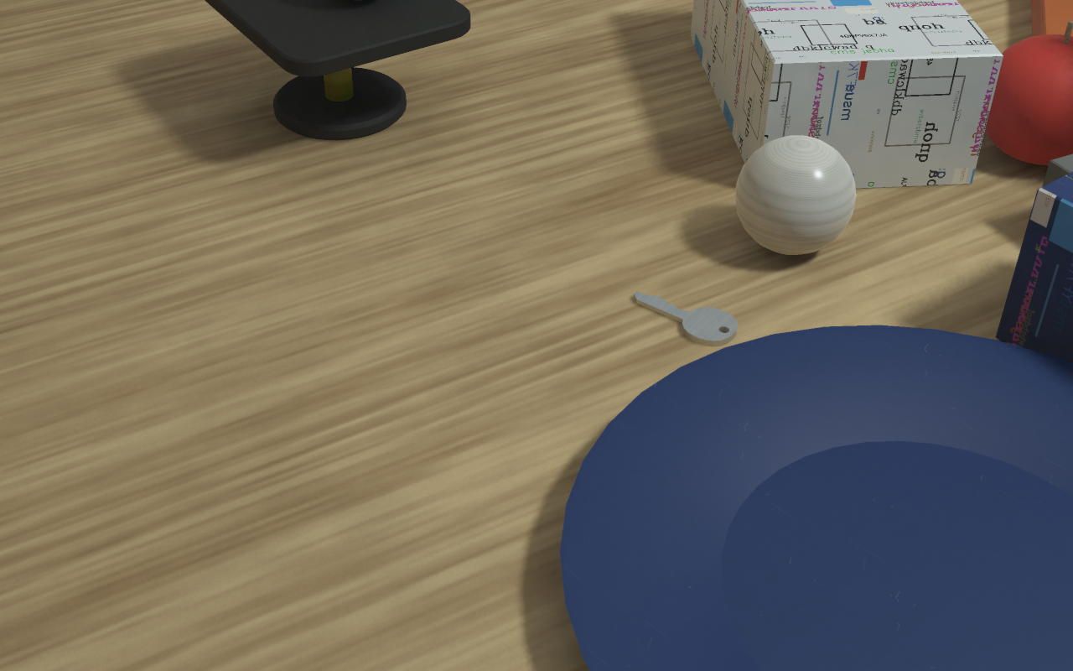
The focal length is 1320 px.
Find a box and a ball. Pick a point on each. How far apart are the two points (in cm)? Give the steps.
Box: pixel (855, 81), depth ≈ 56.0 cm
Ball: pixel (795, 195), depth ≈ 51.9 cm
Gap in the image plane ≈ 6.2 cm
Depth gap = 56.0 - 51.9 = 4.1 cm
Distance = √(gap in the image plane² + depth gap²) = √(6.2² + 4.1²) = 7.4 cm
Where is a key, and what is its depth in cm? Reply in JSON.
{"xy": [696, 320], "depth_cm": 51.0}
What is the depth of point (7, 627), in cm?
39.2
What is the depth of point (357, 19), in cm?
59.0
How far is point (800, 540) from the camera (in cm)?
41.8
